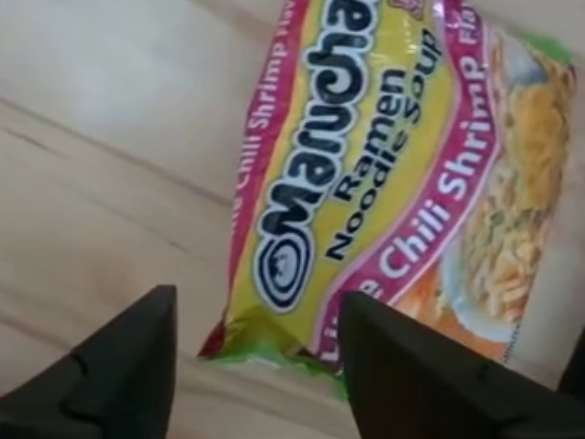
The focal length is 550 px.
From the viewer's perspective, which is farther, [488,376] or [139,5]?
[139,5]

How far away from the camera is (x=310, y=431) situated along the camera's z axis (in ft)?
0.703

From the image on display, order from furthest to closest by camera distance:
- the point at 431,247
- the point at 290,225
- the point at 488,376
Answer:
the point at 431,247 > the point at 290,225 > the point at 488,376

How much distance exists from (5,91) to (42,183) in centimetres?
3.5

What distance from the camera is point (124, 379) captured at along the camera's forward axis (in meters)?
0.065

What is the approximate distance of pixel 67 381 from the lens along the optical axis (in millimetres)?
63

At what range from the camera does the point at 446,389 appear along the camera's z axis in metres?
0.070

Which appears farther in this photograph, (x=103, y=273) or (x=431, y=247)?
(x=103, y=273)

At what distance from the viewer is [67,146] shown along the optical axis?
0.610 ft

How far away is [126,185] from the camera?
0.192 meters

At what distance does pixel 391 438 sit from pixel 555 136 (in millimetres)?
139

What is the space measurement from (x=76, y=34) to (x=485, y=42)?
0.444 feet

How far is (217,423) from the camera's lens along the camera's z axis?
20.5 cm

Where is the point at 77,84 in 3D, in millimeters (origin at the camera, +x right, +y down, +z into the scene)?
(-77, -48, 186)

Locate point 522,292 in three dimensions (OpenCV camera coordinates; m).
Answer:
(0.070, 0.023, 0.182)

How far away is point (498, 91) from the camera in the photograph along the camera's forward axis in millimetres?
176

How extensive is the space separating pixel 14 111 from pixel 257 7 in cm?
9.6

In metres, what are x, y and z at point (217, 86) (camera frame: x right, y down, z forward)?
(-0.028, -0.049, 0.199)

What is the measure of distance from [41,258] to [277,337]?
0.324ft

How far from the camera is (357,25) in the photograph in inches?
6.01

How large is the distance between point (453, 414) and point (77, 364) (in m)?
0.047

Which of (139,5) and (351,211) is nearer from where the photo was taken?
(351,211)

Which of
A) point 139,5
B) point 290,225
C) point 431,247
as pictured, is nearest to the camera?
point 290,225
